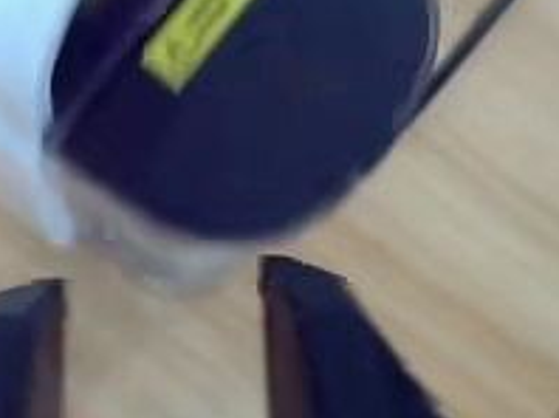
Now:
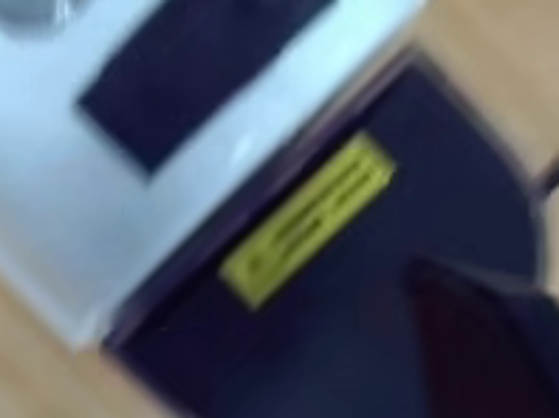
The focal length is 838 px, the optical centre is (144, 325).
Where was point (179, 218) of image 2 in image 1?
out of view
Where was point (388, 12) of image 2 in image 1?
out of view
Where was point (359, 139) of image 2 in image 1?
out of view
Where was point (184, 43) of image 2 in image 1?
out of view
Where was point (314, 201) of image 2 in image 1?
out of view
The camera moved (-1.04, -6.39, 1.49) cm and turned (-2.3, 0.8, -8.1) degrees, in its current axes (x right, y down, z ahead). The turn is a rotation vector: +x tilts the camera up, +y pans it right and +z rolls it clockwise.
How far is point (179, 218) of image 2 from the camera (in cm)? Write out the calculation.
In image 1: out of view, so can't triangulate
Depth ≈ 14.5 cm
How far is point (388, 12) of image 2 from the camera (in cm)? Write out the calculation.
In image 1: out of view, so can't triangulate
Depth ≈ 14.7 cm
